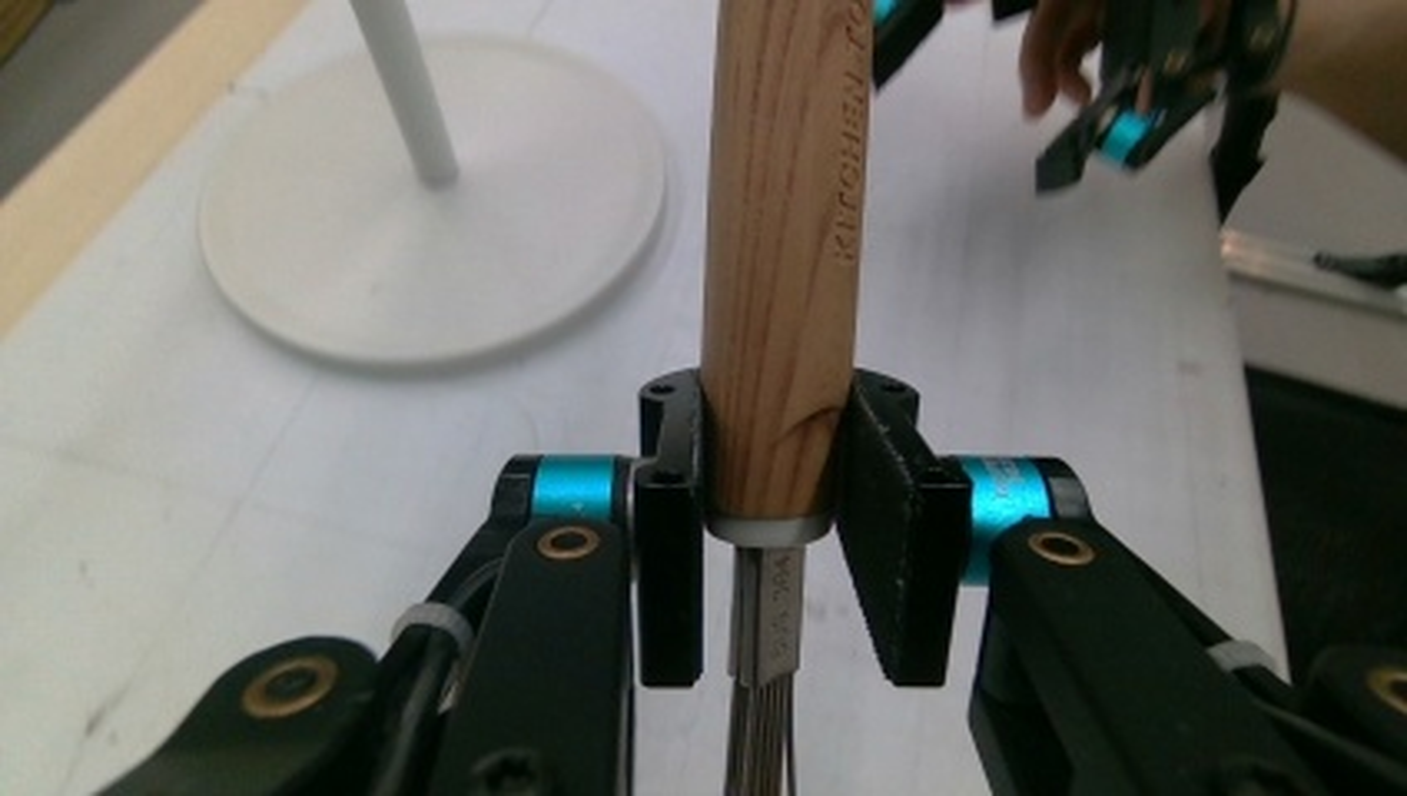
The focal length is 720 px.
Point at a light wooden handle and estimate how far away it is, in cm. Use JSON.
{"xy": [794, 41], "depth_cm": 8.6}
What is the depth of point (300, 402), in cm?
28.1
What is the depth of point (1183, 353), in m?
0.319
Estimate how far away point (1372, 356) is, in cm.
111.2
